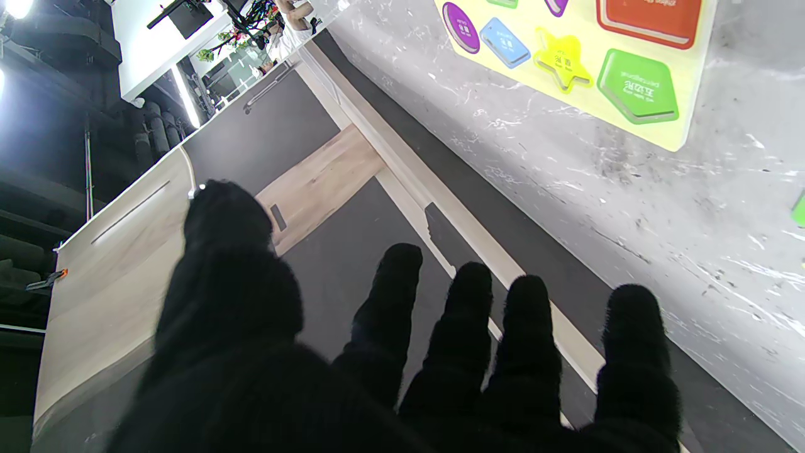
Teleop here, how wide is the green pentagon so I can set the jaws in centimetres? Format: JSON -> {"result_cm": 4.5}
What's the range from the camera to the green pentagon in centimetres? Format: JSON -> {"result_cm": 18.7}
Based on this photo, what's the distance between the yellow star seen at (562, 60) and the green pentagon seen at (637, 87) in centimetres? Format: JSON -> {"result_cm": 5.3}
